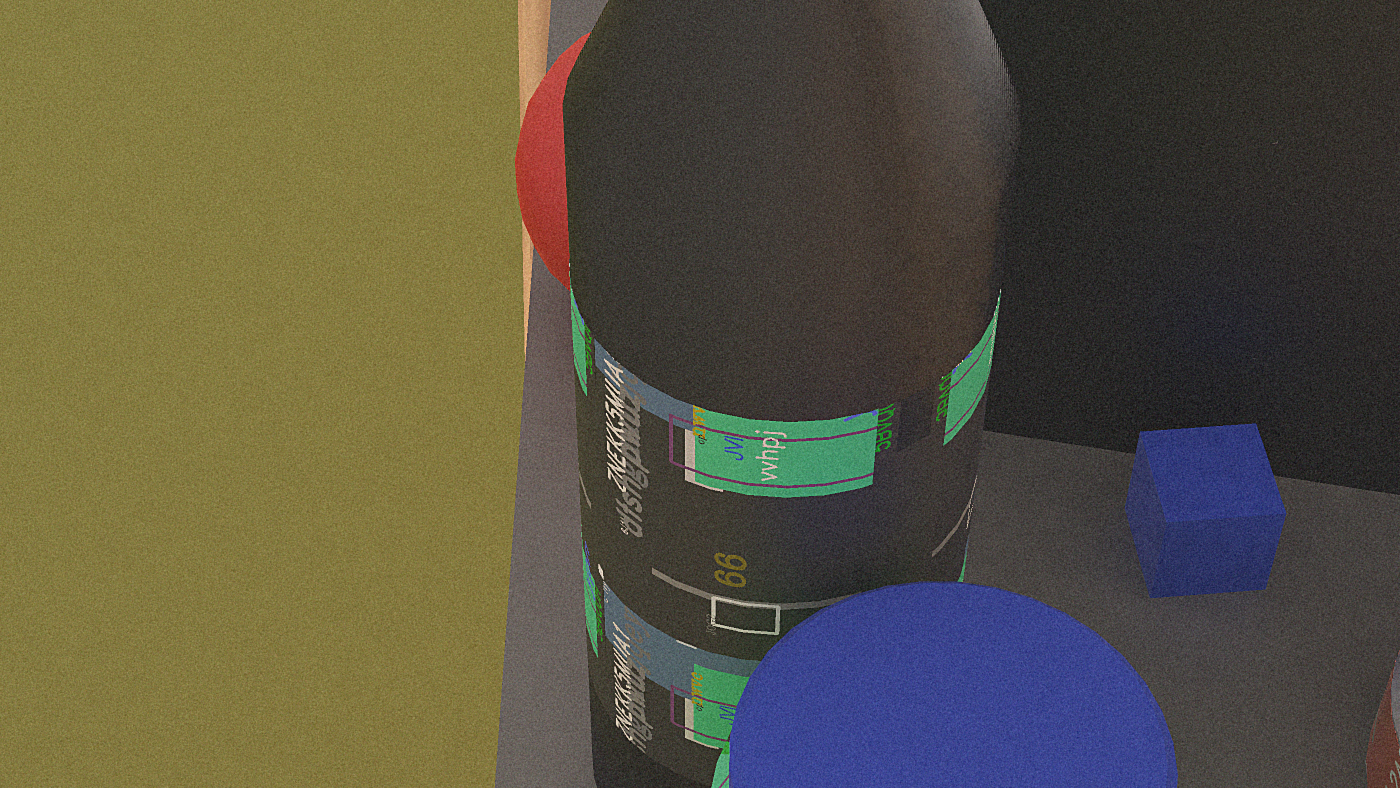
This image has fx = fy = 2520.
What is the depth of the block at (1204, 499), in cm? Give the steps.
Physical size ≈ 3.9 cm
Endpoints: (1199, 427), (1211, 593)
Size in pixels = √((1211 − 1199)² + (593 − 427)²) = 166 px
Distance from the camera = focal length × physical size / size in pixels = 2520 × 3.9 / 166 = 59.2 cm
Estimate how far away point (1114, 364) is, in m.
0.592
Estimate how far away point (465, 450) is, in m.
1.651
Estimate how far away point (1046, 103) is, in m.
0.540
